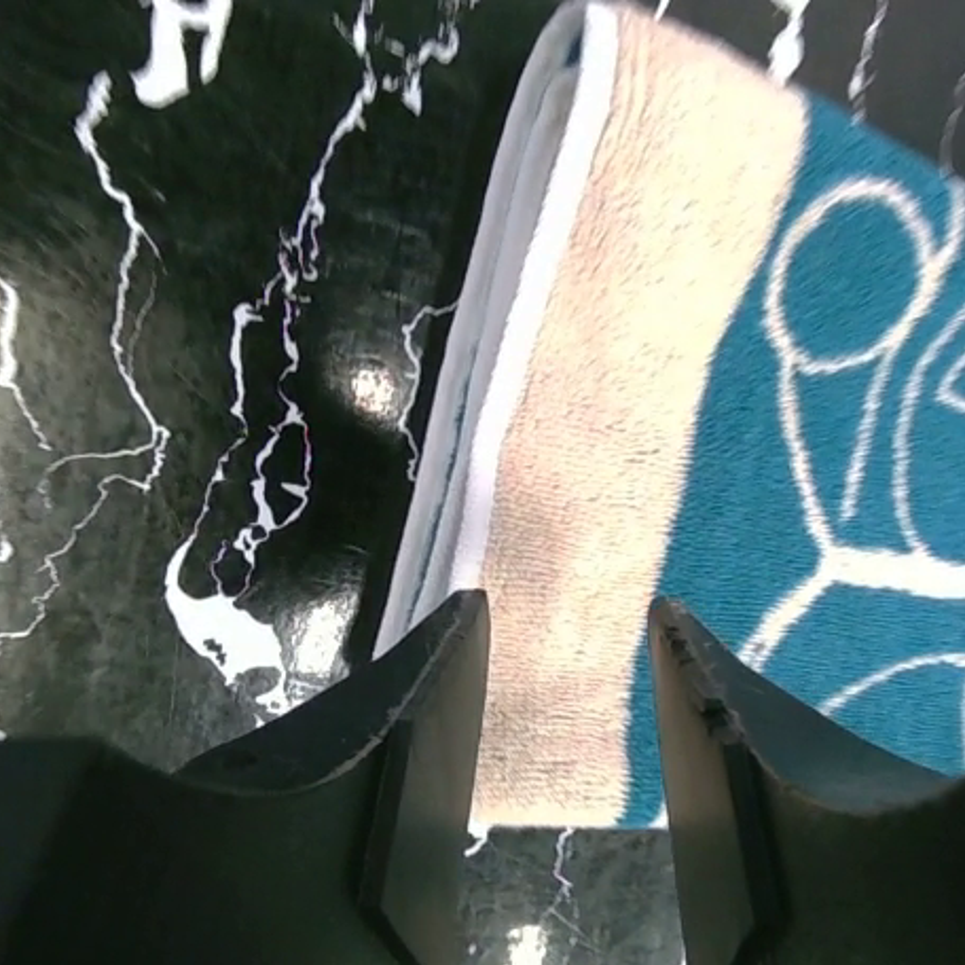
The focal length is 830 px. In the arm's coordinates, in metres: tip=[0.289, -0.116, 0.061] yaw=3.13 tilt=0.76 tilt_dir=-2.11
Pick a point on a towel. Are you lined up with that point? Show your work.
Towel: pixel (775, 379)
Spot straight below the gripper: (518, 583)
Offset right in the image: about 0.065 m
Offset up in the image: about 0.041 m
Image right, in the arm's axes = (cos(yaw), sin(yaw)) = (cos(3.13), sin(3.13)) = (-1.000, 0.012)
Image up, in the arm's axes = (-sin(yaw), cos(yaw)) = (-0.012, -1.000)
Move = offset right * image right + offset up * image up = 0.065 * (-1.000, 0.012) + 0.041 * (-0.012, -1.000) = (-0.065, -0.040) m
Goal = tip + move = (0.289, -0.116) + (-0.065, -0.040) = (0.224, -0.156) m
Distance to move = sqrt((-0.065)^2 + (-0.040)^2) = 0.076 m
Lined up (within 0.02 m)? 0.076 >= 0.02, so no
